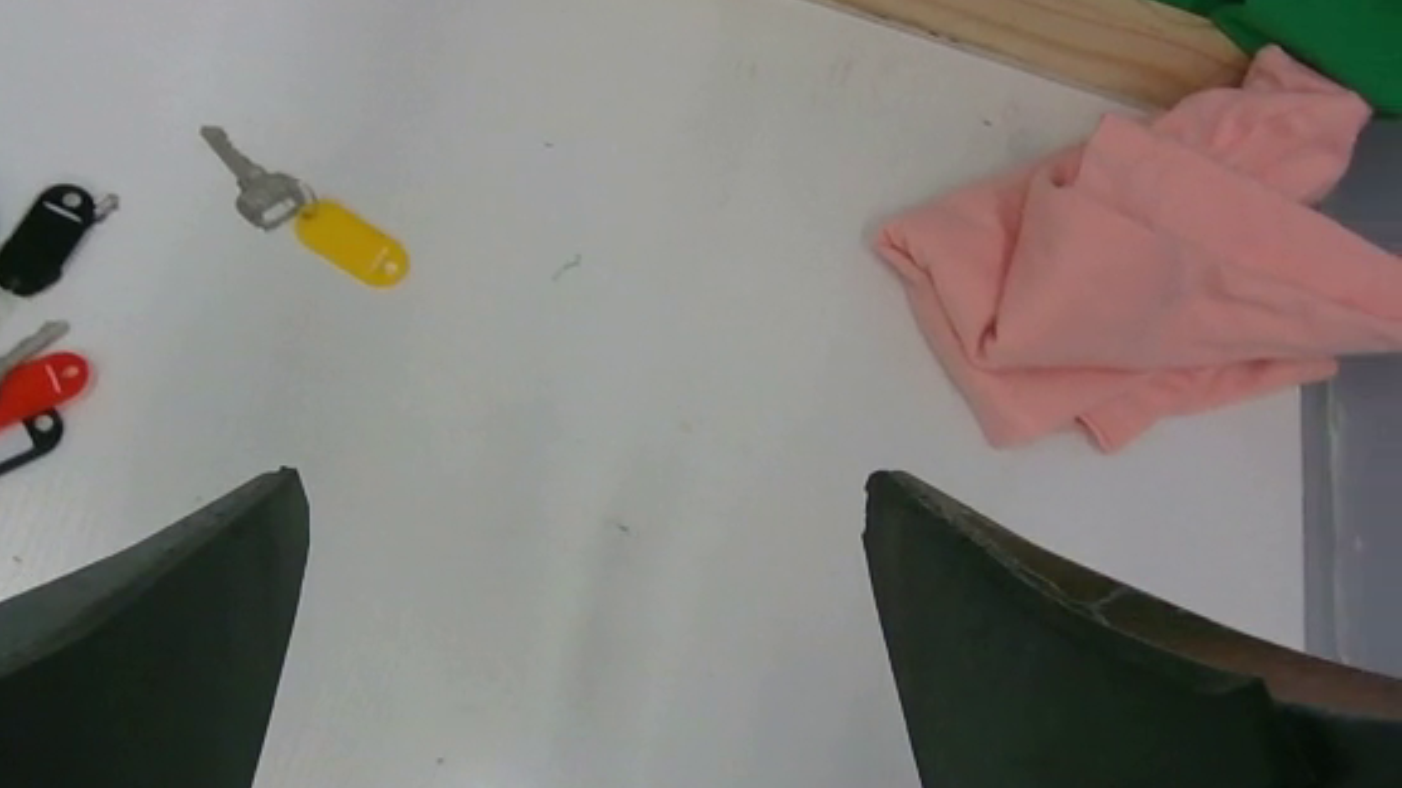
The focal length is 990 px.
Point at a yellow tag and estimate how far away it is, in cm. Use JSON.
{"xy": [330, 230], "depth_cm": 39.3}
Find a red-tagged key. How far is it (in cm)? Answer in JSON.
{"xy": [51, 381], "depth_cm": 35.2}
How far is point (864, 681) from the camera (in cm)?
38.6
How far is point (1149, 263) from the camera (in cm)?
39.4
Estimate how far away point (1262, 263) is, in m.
0.416
